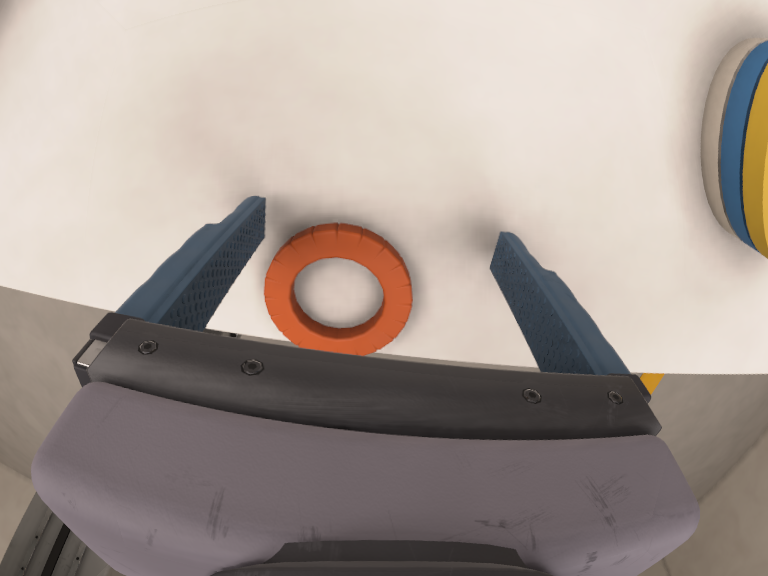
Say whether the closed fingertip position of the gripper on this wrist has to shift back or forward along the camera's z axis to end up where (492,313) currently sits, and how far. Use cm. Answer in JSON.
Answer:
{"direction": "forward", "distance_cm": 4.2}

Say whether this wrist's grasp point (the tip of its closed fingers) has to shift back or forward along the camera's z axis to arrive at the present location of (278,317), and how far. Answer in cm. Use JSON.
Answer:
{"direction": "forward", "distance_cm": 2.5}

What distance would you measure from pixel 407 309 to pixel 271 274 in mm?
83

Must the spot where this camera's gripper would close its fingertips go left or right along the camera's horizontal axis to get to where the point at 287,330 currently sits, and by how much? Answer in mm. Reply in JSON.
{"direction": "left", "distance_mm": 60}

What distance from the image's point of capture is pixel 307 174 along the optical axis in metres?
0.202

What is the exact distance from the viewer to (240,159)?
0.643 feet

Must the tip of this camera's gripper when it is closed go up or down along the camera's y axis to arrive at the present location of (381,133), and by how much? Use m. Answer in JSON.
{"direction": "up", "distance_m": 0.051}

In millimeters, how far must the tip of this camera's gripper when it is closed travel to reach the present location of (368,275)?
36

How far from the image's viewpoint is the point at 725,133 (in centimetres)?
15.6

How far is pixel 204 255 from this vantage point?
0.426 ft

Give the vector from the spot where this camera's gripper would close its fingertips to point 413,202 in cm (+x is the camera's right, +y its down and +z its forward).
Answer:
(1.8, -1.8, 0.4)

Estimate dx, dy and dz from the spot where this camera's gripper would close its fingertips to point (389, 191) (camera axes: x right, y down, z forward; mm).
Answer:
(4, -23, 1)

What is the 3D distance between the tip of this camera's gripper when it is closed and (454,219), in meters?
0.044

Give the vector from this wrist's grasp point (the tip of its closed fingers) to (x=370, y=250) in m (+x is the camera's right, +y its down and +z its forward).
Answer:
(-0.006, 0.010, 0.003)

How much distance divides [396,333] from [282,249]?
87mm

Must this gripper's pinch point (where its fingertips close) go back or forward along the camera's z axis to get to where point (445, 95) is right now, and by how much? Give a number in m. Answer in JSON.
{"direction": "back", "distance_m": 0.026}

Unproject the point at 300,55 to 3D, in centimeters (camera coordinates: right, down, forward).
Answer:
(-4.3, -12.0, 16.9)

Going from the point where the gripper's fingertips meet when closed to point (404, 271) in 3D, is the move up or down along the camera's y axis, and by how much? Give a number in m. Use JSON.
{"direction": "down", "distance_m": 0.021}

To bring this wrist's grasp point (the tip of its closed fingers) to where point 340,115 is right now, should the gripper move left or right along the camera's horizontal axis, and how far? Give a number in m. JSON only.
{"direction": "left", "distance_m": 0.022}

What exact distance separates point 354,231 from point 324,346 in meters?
0.081
